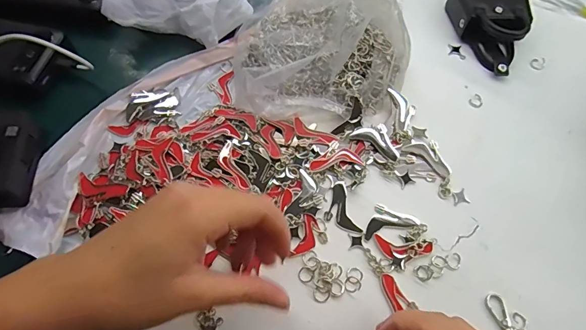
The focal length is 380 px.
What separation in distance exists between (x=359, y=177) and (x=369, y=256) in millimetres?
69

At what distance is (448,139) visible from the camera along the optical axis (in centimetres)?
35.6

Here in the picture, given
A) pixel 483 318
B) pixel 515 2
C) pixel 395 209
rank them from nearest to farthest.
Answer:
pixel 483 318 < pixel 395 209 < pixel 515 2

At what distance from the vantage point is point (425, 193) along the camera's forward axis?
1.091 feet

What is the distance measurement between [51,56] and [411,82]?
0.354 m

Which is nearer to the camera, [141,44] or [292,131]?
[292,131]

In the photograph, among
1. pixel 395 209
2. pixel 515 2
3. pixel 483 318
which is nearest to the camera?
pixel 483 318

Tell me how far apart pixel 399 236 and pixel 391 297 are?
0.161ft

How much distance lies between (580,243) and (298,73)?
0.936ft

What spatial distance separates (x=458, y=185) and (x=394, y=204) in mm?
61

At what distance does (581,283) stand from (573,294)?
1.3cm

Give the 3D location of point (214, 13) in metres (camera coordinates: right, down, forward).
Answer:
(-0.073, -0.142, 0.362)

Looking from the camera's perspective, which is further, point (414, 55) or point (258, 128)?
point (414, 55)

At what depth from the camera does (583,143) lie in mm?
353

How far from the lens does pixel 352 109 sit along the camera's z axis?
1.159ft

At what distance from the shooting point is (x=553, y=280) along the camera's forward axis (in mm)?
298

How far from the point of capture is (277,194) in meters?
0.327

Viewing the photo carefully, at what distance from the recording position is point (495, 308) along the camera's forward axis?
28.8 cm

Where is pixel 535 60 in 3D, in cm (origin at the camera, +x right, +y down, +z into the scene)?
(25.5, -11.0, 39.7)

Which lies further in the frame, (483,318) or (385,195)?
(385,195)

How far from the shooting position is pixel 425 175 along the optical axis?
339mm

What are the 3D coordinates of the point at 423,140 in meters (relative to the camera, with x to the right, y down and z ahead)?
(0.121, -0.023, 0.351)

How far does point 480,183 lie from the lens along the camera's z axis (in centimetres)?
33.5
